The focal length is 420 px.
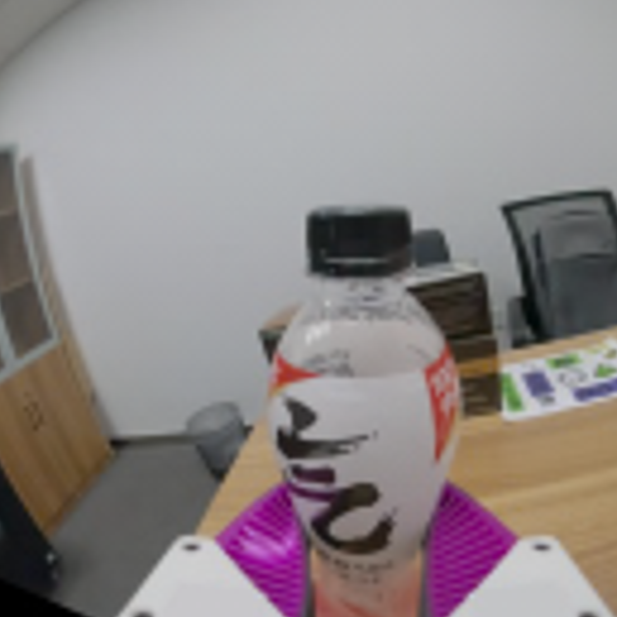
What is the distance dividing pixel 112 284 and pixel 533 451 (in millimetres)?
2023

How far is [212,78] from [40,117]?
1147 mm

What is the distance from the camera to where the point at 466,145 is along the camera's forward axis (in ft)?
4.833

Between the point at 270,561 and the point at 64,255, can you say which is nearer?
the point at 270,561

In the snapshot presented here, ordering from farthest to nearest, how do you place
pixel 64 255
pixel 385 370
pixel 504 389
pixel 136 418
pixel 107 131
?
pixel 136 418, pixel 64 255, pixel 107 131, pixel 504 389, pixel 385 370

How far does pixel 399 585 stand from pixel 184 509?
169.6 centimetres

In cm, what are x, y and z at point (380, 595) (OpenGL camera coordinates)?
(2.1, -9.8, -11.7)

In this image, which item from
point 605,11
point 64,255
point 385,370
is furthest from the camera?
point 64,255

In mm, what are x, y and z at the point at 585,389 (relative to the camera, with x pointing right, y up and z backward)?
(324, -96, -409)

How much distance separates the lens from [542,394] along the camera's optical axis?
0.437 metres

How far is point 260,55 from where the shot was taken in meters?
1.525

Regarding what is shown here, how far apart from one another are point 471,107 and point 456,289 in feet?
4.454

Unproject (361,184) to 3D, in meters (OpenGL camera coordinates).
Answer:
(0.199, 0.494, -1.601)

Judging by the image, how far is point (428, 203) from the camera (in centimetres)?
156.8

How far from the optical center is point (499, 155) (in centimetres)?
145.4

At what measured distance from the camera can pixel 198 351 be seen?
1.946m

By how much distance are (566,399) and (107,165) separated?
205.5cm

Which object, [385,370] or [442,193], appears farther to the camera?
[442,193]

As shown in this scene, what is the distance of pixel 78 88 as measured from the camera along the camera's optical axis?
1711mm

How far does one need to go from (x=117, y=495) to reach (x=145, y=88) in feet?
6.308

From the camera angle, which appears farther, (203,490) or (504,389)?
(203,490)

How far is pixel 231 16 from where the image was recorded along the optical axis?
1494 mm

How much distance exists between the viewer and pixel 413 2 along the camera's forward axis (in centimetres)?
133.8
